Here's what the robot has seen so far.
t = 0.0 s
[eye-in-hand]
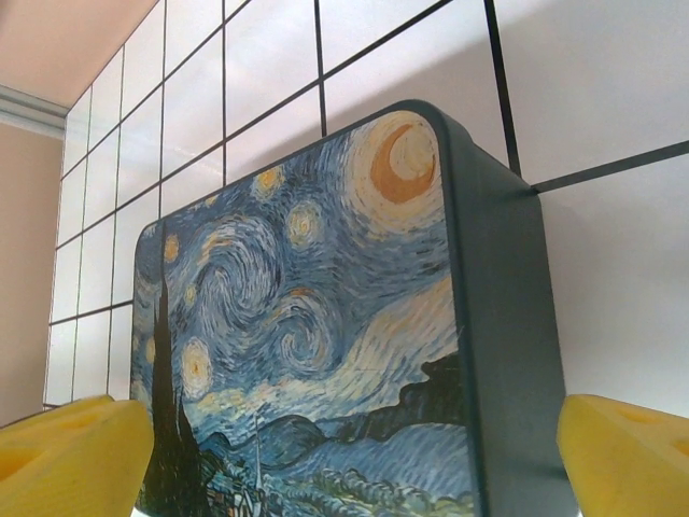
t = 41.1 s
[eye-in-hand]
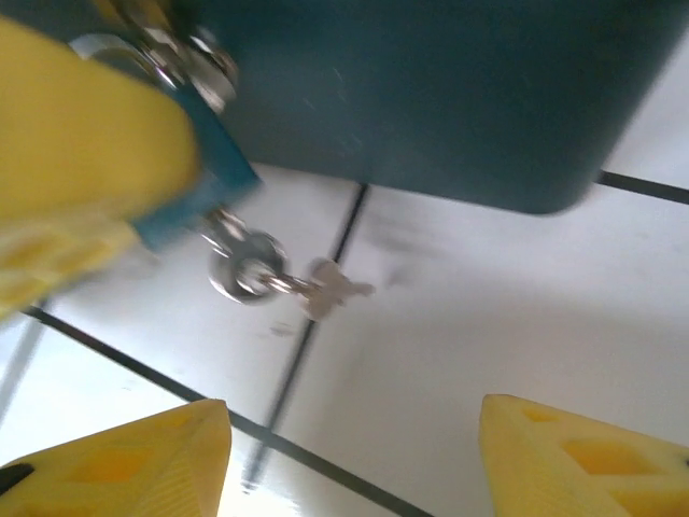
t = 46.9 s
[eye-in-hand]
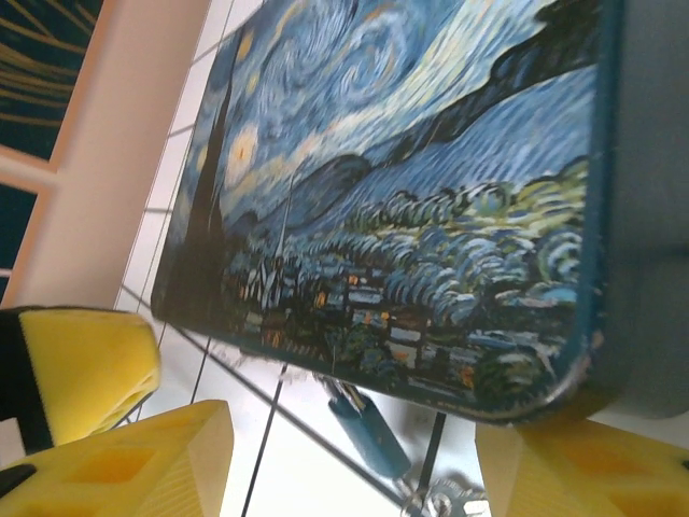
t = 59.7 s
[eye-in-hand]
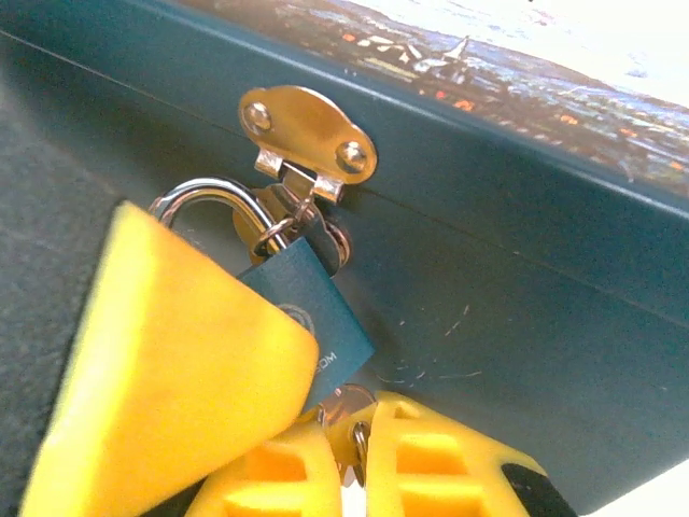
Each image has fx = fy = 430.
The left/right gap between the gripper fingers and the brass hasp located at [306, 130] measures 0.008 m left.
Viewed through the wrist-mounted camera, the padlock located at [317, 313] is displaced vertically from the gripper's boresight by 0.030 m up.
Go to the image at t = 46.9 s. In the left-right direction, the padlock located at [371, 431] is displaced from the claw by 0.007 m right.
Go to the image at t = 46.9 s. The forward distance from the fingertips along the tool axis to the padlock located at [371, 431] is 0.028 m.
